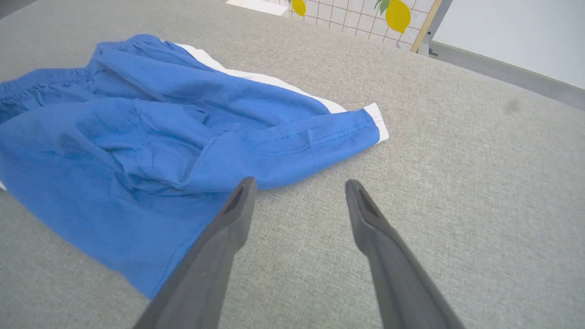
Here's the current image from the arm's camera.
- Is distance camera to point (469, 99) smaller than 0.4 metres? True or false?
= True.
- Is distance camera to point (54, 88) smaller than 0.5 metres? True or false?
= True.
- Is distance camera to point (147, 92) smaller than 0.35 metres? True or false?
= True.
